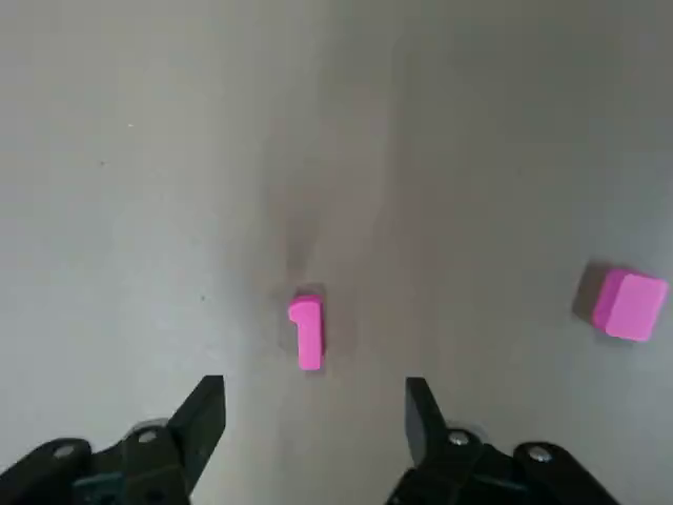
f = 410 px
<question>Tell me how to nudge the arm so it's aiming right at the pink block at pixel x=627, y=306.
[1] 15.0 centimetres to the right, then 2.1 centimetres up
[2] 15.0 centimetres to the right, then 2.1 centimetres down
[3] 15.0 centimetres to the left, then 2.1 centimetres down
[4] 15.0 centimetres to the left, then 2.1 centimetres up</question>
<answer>1</answer>
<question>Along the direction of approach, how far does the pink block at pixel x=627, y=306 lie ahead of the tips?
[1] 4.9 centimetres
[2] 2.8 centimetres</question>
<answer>1</answer>
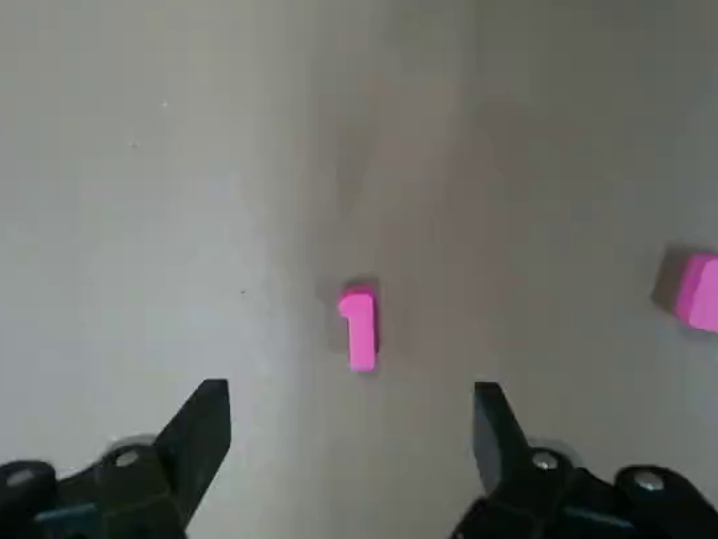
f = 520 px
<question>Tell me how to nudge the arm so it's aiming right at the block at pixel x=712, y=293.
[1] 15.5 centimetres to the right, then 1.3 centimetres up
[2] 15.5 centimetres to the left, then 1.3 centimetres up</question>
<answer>1</answer>
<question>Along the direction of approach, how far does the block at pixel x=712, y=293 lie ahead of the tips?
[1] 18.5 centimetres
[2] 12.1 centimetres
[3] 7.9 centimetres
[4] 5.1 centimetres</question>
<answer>3</answer>
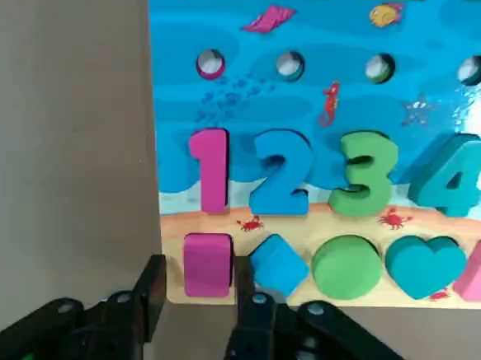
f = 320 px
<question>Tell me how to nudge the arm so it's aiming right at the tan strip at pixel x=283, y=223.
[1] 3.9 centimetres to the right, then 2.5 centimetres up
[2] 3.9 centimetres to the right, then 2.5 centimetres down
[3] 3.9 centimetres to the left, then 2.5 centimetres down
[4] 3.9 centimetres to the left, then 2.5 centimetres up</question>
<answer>1</answer>
